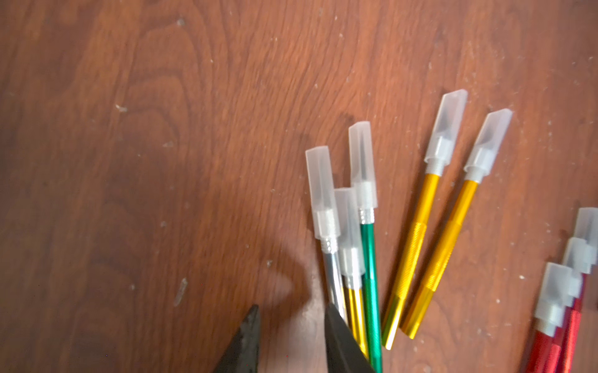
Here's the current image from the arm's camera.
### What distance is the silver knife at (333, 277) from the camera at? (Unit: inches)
4.1 in.

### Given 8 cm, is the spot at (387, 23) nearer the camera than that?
No.

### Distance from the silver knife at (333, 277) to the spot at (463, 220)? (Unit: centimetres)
8.8 cm.

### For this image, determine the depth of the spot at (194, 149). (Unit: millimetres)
93 mm.

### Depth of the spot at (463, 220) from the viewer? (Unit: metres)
0.126 m.

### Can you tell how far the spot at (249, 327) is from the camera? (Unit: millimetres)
76 mm.

